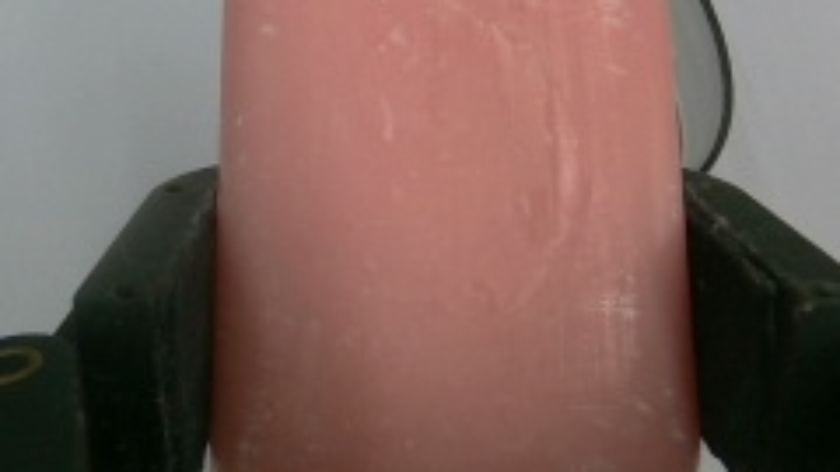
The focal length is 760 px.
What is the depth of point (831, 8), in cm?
25.1
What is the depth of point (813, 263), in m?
0.072
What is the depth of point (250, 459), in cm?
8.2
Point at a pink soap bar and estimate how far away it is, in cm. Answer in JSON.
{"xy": [453, 351], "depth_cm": 8.2}
